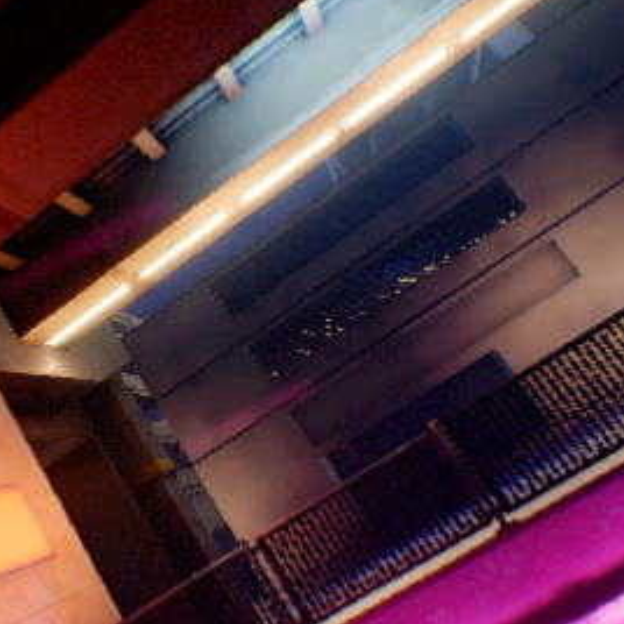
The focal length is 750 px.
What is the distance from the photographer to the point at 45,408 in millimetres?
15677

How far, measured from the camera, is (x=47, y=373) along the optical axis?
45.9ft

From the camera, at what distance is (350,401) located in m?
29.0

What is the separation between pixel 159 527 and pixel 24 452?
25.8 feet

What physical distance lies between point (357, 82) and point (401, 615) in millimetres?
9113

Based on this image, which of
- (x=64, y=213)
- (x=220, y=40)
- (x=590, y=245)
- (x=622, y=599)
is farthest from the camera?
(x=590, y=245)

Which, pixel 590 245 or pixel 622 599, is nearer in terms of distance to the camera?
pixel 622 599

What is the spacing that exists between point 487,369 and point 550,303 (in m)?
3.52

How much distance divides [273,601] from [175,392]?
859 inches

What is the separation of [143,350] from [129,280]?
16.0 metres

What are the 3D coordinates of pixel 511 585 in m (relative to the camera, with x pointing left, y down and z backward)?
(-1.86, 2.69, -7.66)

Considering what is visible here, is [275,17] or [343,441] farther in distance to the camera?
[343,441]

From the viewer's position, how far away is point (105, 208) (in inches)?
546

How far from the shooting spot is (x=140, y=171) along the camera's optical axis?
45.5 feet

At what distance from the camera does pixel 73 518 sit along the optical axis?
17959 mm

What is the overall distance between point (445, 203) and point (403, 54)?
1594 cm

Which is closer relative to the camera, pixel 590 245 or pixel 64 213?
pixel 64 213

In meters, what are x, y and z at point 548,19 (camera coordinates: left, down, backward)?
(-8.18, -10.55, -29.67)

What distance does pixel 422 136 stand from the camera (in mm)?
29913

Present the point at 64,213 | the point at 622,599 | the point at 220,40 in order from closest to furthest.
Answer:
1. the point at 622,599
2. the point at 220,40
3. the point at 64,213

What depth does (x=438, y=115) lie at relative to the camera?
29.7 meters

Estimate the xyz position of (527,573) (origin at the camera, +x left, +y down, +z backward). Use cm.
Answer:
(-201, 257, -766)

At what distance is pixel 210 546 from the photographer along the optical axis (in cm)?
1826
